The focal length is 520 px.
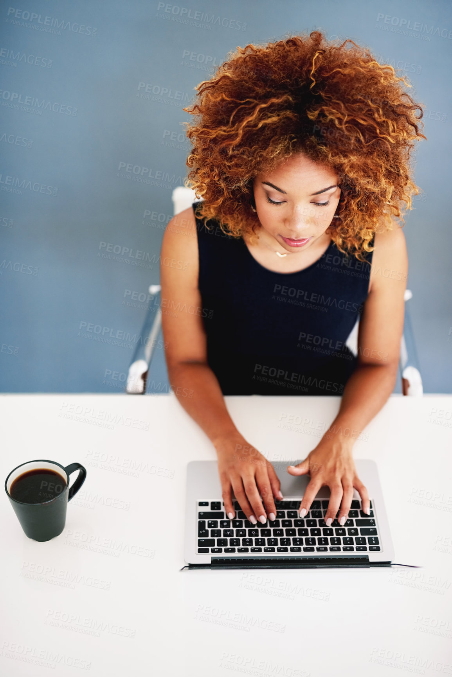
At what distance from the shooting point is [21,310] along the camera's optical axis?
92.6 inches

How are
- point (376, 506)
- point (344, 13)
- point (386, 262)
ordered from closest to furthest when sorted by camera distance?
1. point (376, 506)
2. point (386, 262)
3. point (344, 13)

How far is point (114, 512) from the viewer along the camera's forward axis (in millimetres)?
974

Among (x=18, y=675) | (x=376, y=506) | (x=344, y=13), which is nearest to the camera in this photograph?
(x=18, y=675)

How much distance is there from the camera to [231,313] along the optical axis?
1331 mm

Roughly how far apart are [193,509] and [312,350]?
59 cm

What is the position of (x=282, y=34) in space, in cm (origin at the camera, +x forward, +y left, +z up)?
(217, -24, 128)

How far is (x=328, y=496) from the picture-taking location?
3.24 feet

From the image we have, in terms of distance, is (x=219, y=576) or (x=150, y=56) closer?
(x=219, y=576)

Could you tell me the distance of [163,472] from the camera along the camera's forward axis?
104 cm

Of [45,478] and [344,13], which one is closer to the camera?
[45,478]

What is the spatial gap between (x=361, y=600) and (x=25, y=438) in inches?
28.5

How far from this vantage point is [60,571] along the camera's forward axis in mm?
886

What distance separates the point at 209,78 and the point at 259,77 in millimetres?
1373

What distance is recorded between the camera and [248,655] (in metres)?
0.81

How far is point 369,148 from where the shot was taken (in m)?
1.00

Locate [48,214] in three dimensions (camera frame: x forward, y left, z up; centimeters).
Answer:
(236, 81, 57)

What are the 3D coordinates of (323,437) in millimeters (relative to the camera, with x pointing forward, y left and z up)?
(1090, -204, -209)

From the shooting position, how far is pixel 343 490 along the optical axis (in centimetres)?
98

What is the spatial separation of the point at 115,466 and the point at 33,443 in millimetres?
187

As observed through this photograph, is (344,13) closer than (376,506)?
No

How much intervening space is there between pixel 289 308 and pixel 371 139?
458mm

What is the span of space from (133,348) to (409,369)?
1.32m
